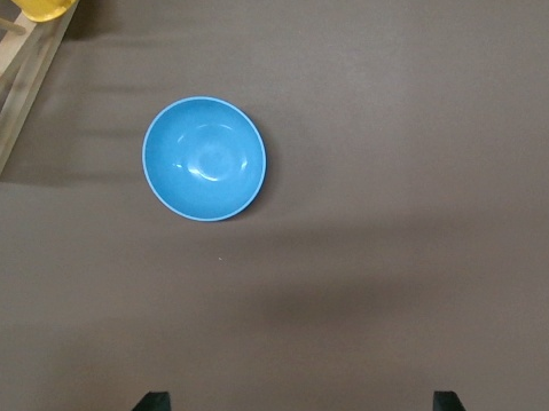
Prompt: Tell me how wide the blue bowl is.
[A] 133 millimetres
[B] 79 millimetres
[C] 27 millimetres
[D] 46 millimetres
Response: A

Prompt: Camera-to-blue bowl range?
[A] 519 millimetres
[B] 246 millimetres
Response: A

